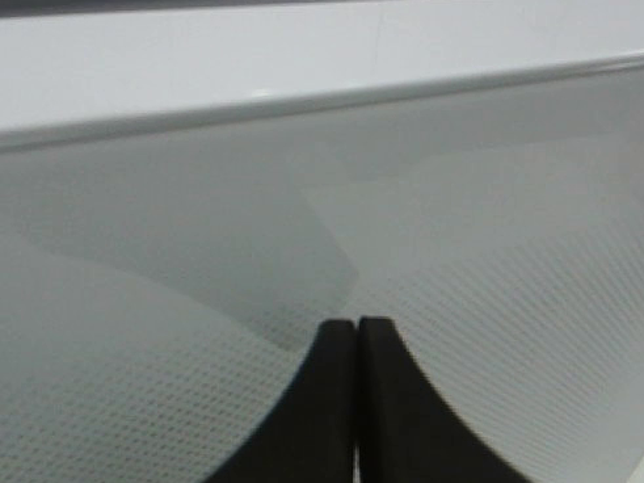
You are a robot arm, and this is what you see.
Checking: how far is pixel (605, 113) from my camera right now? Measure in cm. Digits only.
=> 11.9
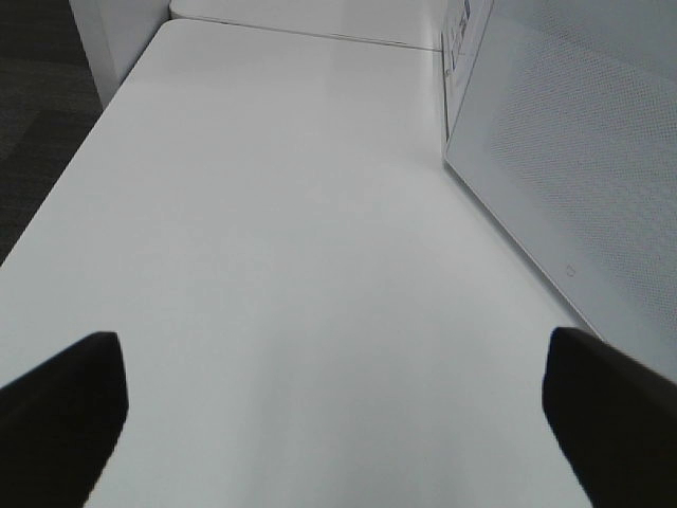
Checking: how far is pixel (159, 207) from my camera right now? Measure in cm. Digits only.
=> 49.0
